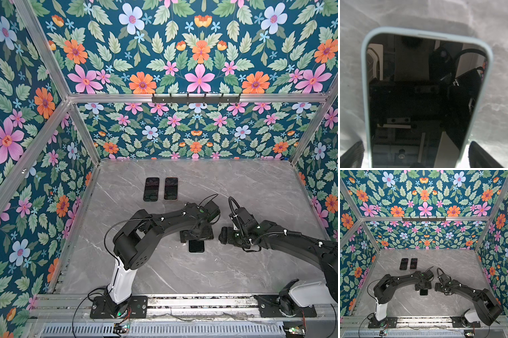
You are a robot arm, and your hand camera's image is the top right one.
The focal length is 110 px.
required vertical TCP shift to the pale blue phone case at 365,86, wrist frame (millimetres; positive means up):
53
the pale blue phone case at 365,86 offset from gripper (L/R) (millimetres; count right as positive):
-33
